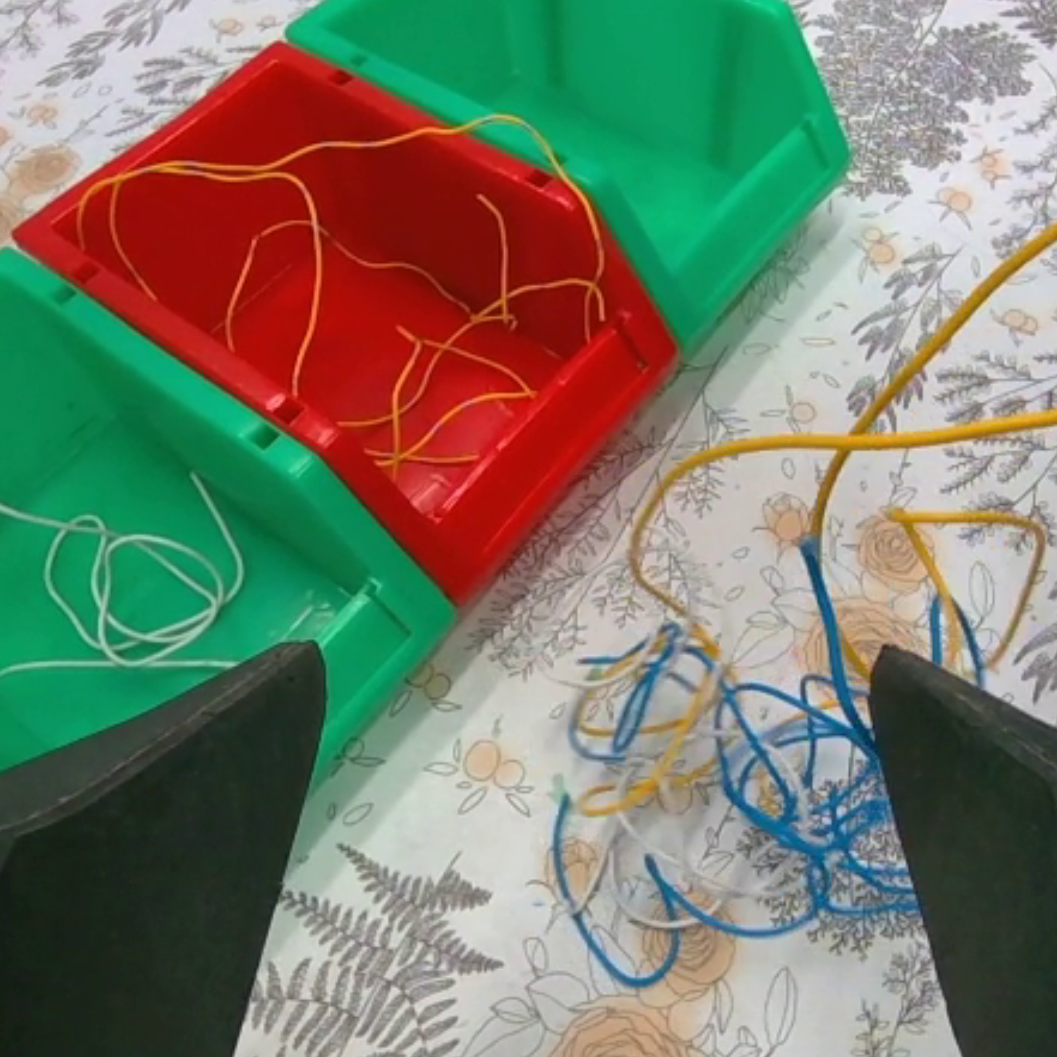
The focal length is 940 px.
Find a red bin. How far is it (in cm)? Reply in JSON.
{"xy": [442, 233], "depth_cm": 34.7}
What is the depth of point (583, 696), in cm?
30.5
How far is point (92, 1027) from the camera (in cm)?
8.4
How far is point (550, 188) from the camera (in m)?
0.298
